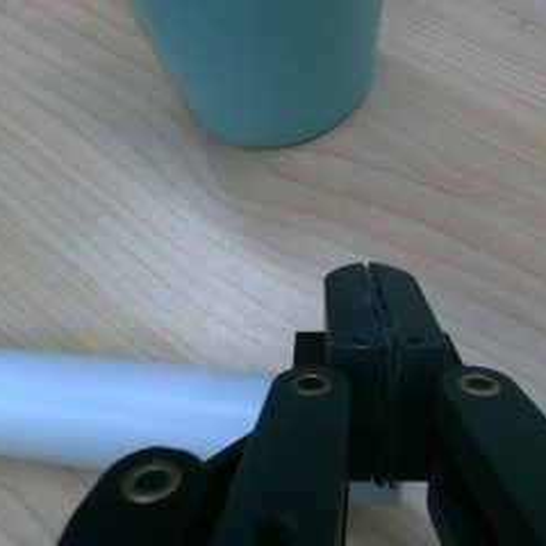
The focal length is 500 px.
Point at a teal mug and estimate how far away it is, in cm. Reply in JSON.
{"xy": [267, 62], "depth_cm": 13.3}
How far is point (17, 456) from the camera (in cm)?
11.9
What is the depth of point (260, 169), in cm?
16.0
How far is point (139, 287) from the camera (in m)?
0.14
